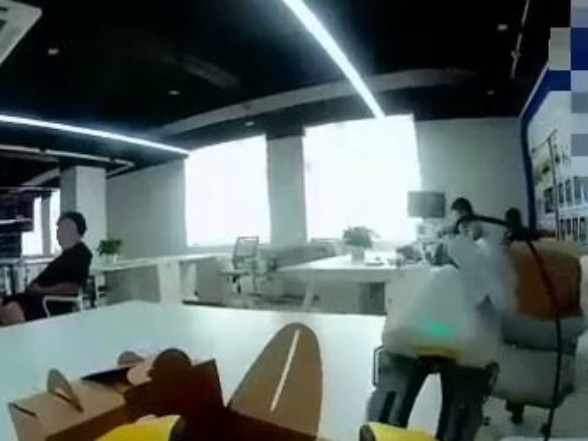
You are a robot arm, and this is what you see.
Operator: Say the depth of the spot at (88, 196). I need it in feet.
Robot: 16.9ft
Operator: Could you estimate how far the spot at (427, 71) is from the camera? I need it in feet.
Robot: 11.8ft
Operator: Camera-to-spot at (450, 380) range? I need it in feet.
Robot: 0.7ft
